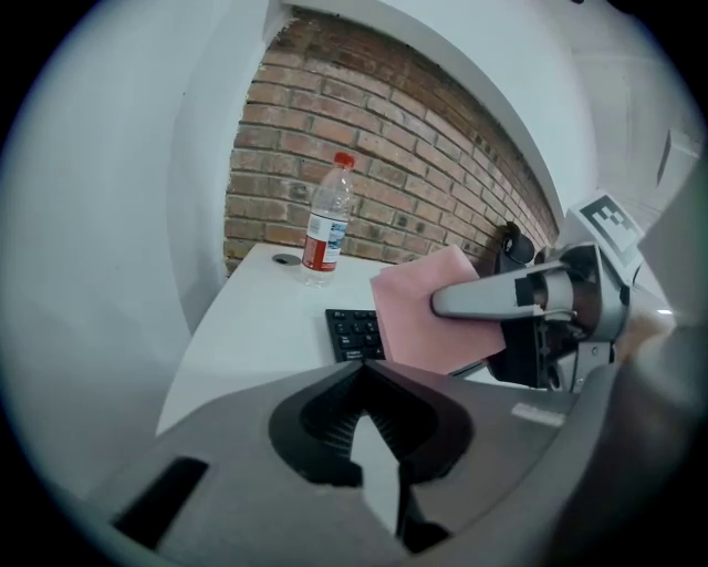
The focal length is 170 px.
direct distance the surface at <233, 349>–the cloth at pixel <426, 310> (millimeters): 197
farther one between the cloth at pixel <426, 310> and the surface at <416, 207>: surface at <416, 207>
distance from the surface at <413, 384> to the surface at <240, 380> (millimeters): 149
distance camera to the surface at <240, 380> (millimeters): 121
